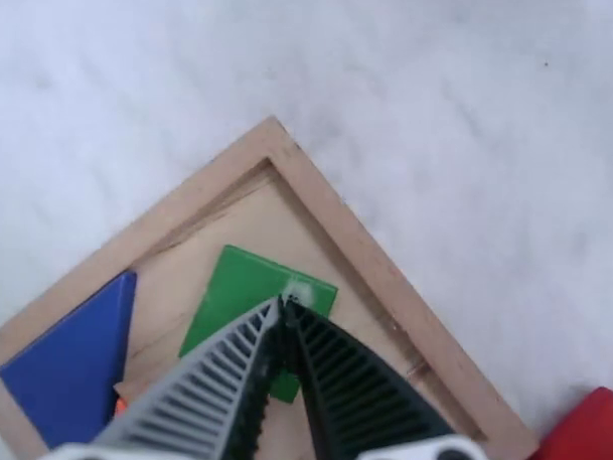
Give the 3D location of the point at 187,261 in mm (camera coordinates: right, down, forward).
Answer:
(-36, 10, 139)

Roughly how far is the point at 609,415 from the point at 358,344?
78 millimetres

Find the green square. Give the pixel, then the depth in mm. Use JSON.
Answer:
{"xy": [241, 287], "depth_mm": 133}

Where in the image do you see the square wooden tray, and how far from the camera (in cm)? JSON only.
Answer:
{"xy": [391, 283], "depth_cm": 13.0}

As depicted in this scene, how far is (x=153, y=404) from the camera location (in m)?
0.088

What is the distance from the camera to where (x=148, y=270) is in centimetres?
13.9

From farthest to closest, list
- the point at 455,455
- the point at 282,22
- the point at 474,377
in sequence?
the point at 282,22 → the point at 474,377 → the point at 455,455

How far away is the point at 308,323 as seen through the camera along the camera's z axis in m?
0.116

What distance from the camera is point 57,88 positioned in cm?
14.9

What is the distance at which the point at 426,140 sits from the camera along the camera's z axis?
5.56 inches

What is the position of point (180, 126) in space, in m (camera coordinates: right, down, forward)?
(-0.040, -0.033, 0.145)

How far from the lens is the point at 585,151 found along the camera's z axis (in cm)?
13.9

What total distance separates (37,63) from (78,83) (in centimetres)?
1.6

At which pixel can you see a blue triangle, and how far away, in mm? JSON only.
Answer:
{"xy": [69, 364], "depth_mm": 132}

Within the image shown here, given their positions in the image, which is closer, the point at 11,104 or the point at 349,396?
the point at 349,396

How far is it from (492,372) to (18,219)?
0.153 m

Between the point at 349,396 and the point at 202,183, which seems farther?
the point at 202,183

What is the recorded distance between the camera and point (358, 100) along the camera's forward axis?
0.471 ft

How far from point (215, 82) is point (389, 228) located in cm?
7.2

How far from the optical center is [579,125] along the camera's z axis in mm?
140
